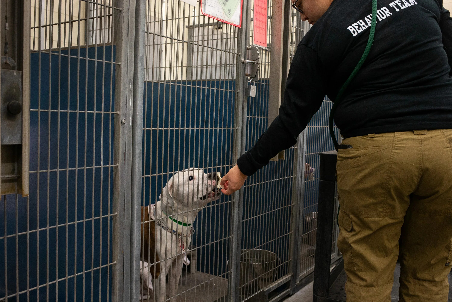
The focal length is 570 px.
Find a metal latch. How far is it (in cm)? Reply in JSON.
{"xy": [252, 62], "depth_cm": 260.6}
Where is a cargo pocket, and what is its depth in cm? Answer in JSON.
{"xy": [345, 240], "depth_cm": 187.5}
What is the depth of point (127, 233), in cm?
212.3
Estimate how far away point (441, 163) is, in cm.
178.2
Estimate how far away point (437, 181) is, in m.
1.79
